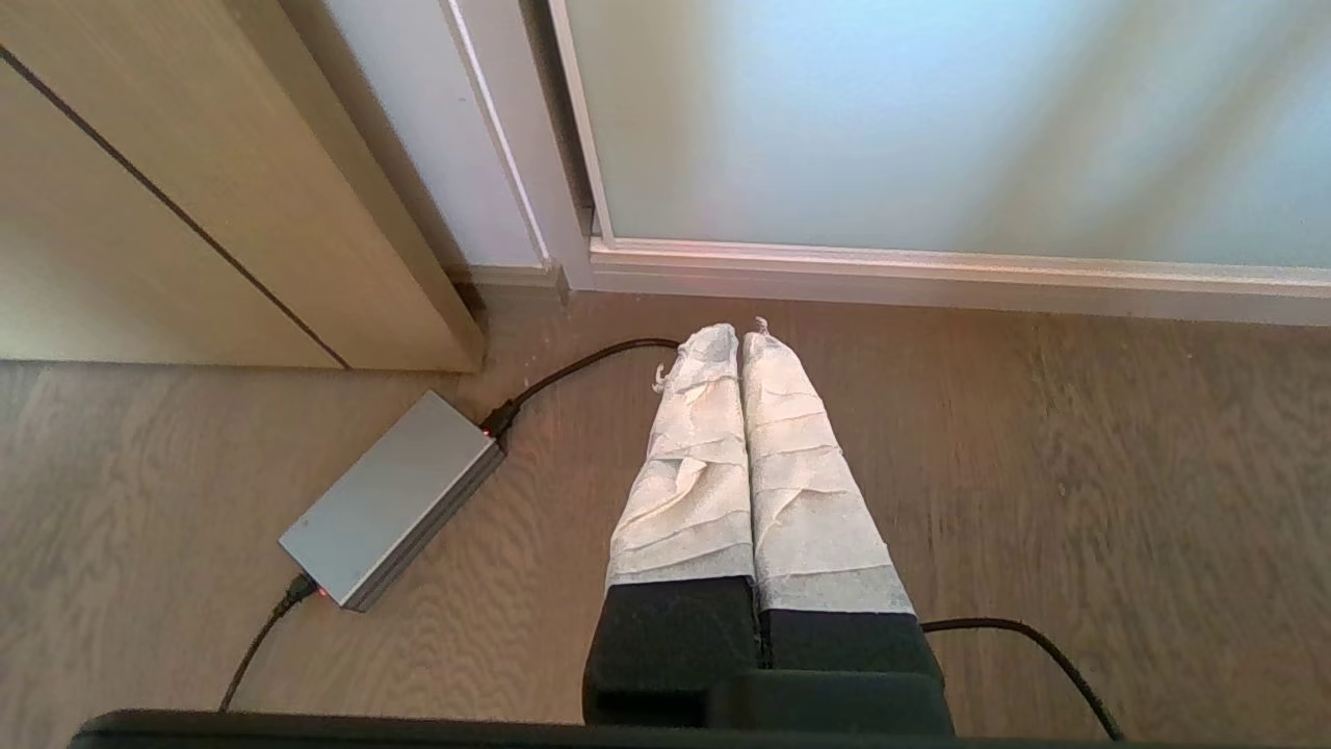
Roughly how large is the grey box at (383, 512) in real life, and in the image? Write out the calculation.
True size ≈ 21.0 cm
Opposite edges: (316, 580), (471, 425)
Size in the image = √((471 - 316)² + (580 - 425)²) = 219 px
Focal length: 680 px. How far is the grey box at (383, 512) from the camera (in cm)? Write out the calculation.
Depth = focal length · true size / size in the image = 680 · 21.0 / 219 = 65.2 cm
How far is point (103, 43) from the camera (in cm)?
38.3
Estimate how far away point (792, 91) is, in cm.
56.0
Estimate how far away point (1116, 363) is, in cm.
76.4
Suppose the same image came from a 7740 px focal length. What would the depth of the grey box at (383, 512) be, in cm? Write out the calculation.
Depth = focal length · true size / size in the image = 7740 · 21.0 / 219 = 742.2 cm
